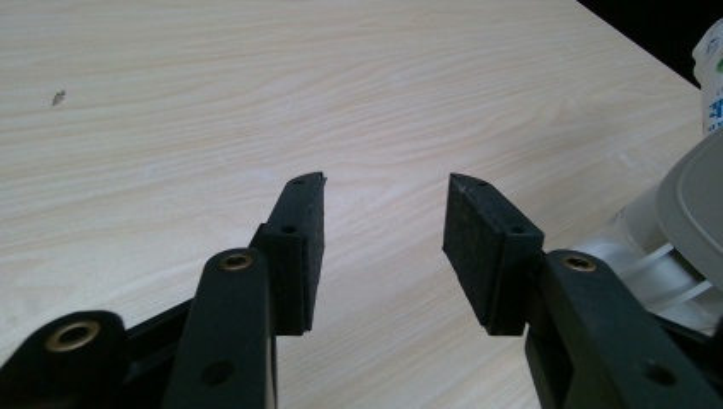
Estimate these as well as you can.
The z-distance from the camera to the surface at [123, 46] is 290 mm.
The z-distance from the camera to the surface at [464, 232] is 98 mm.
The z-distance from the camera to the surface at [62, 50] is 274 mm.
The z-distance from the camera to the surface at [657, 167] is 361 mm.
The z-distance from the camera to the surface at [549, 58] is 444 mm.
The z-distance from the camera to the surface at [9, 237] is 192 mm.
